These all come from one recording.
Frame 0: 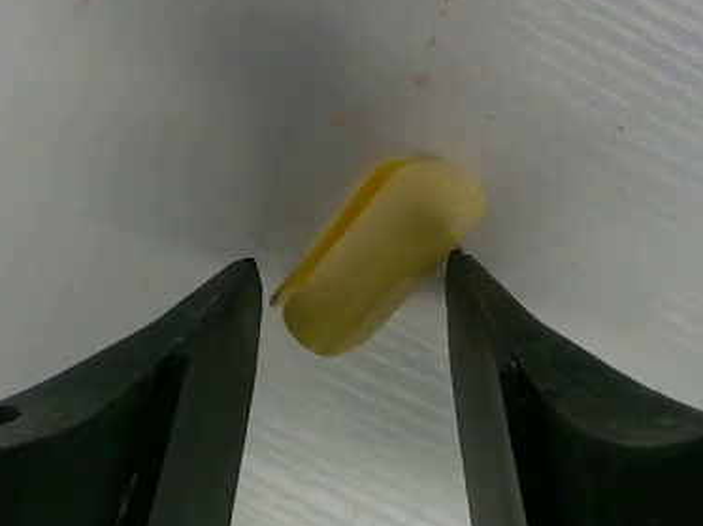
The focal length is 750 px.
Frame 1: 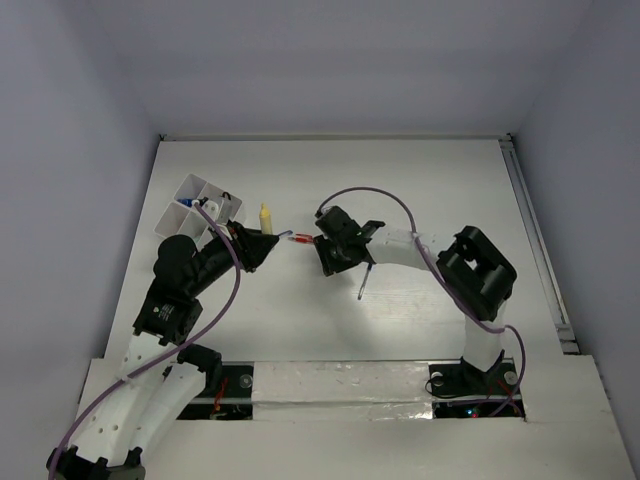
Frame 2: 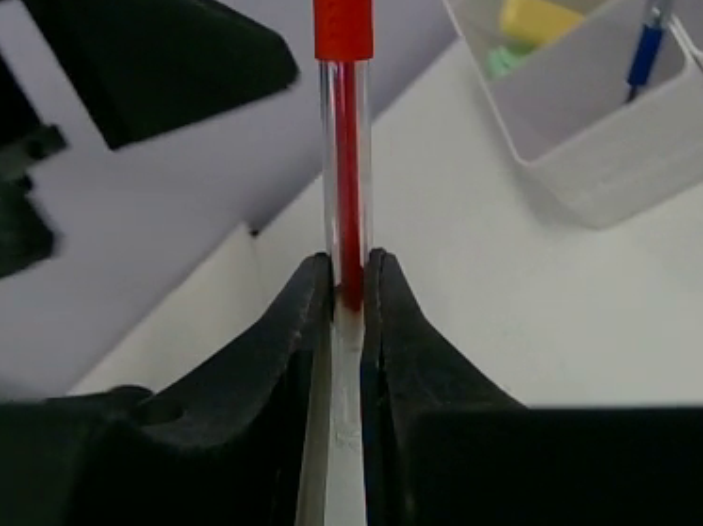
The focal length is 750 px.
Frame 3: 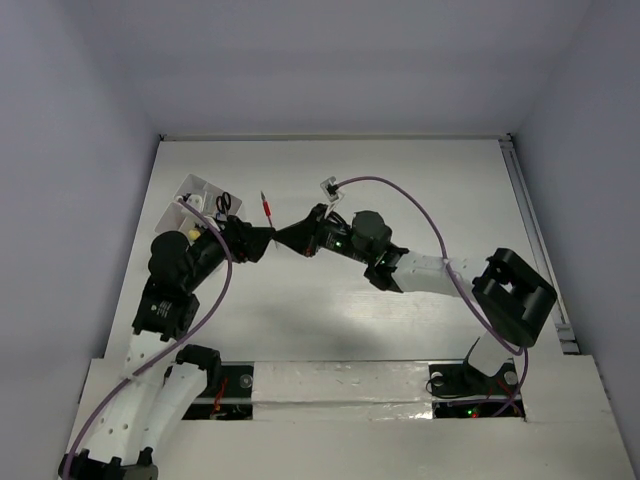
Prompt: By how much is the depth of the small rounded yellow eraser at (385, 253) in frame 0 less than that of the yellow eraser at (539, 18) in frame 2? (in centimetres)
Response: 23

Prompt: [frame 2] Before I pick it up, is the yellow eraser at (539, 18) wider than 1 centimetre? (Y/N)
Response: Y

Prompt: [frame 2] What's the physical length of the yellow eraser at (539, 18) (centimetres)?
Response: 3

